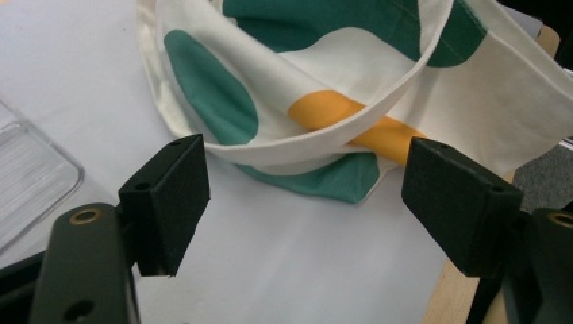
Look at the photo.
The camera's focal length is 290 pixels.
(1) closer to camera: the spot at pixel (x=225, y=115) or the spot at pixel (x=470, y=31)?
Solution: The spot at pixel (x=470, y=31) is closest.
(2) Calculate the distance from the spot at pixel (x=225, y=115) to the spot at pixel (x=33, y=31).
Solution: It comes to 25.3 cm.
(3) The spot at pixel (x=157, y=157) or the spot at pixel (x=33, y=31), which one's closer?
Solution: That's the spot at pixel (x=157, y=157).
(4) The spot at pixel (x=239, y=185) vs the spot at pixel (x=76, y=236): is the first one nearer the camera? (yes/no)
Solution: no
(5) What is the depth value of the spot at pixel (x=558, y=234)?
Solution: The camera is 6.3 cm from the spot at pixel (x=558, y=234).
(6) Give me the direct distance from the spot at pixel (x=470, y=31) to the spot at pixel (x=239, y=185).
Solution: roughly 18.2 cm
